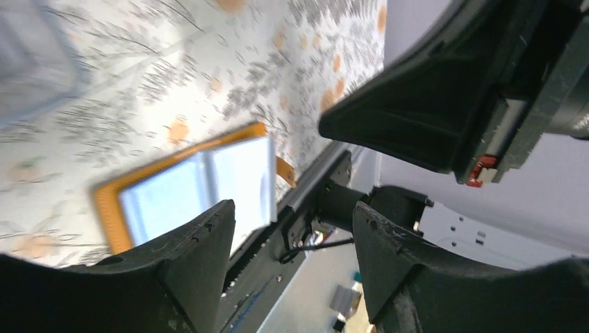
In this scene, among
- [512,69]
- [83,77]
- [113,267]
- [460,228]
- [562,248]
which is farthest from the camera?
[562,248]

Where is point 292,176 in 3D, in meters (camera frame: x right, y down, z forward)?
(-0.004, 0.008, 0.366)

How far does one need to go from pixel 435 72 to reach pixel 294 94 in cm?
20.6

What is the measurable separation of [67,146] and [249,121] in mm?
150

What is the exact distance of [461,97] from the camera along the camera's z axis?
14.7 cm

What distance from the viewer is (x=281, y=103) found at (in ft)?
1.042

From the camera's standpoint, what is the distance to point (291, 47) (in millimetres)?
307

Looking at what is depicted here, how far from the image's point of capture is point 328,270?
60.4cm

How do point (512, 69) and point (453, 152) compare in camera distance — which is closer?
point (512, 69)

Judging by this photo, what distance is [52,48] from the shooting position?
5.60 inches

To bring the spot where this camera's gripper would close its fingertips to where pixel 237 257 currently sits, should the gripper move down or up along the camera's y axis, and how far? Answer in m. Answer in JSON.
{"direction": "down", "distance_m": 0.077}

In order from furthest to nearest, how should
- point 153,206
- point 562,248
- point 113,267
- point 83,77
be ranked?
point 562,248
point 153,206
point 83,77
point 113,267

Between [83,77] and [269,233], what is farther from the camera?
[269,233]

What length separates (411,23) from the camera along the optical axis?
0.531 m

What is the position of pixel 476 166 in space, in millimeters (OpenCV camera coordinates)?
(90, -1, 148)

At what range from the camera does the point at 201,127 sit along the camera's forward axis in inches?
9.14

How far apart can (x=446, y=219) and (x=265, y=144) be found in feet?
0.771

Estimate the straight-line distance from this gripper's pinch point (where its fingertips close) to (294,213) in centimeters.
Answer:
24.7

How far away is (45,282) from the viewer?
0.041 metres

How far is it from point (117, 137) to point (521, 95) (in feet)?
0.693

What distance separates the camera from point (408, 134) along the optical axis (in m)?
0.168

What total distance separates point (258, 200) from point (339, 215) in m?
0.145

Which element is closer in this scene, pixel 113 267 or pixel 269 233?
pixel 113 267

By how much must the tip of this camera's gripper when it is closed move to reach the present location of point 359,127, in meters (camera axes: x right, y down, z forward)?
(0.040, -0.043, 0.027)

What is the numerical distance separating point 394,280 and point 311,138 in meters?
0.321

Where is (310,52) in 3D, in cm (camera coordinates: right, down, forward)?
(1.7, -13.4, 34.0)

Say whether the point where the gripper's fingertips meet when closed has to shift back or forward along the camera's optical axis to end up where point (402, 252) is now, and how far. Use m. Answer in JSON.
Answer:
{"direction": "back", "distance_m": 0.066}
